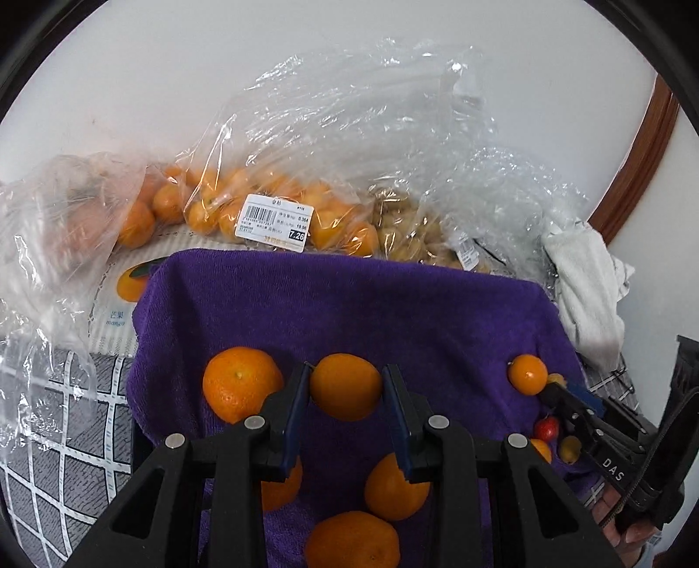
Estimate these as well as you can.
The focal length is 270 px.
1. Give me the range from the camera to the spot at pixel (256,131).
7.2 in
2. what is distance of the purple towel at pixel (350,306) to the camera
7.0 in
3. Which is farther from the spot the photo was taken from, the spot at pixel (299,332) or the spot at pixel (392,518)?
The spot at pixel (299,332)
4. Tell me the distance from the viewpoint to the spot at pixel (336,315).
6.9 in
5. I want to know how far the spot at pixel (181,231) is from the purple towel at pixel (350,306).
6.5 in
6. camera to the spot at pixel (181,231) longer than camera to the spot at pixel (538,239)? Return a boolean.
False
